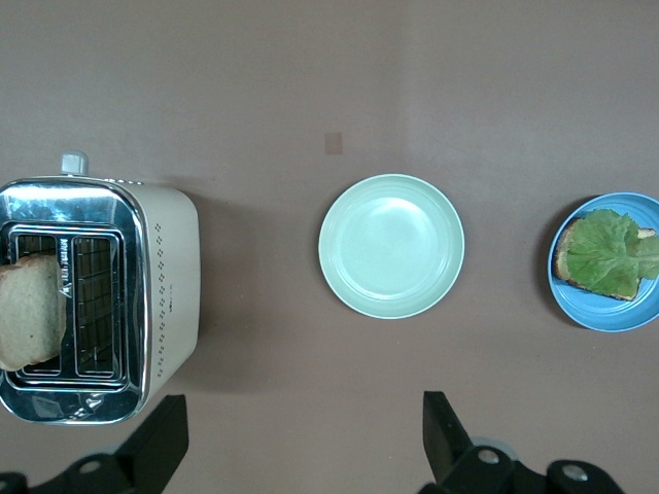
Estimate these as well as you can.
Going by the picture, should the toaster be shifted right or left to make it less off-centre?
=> right
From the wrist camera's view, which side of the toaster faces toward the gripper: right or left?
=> right
